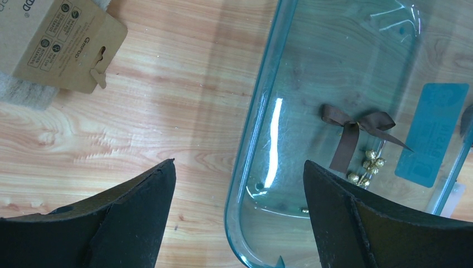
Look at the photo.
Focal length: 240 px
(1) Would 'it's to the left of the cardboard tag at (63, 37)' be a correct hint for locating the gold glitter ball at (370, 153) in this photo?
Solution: no
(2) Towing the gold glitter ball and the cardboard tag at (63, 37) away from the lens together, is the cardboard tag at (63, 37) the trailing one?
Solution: yes
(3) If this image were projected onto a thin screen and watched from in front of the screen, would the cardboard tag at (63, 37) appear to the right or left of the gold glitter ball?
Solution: left
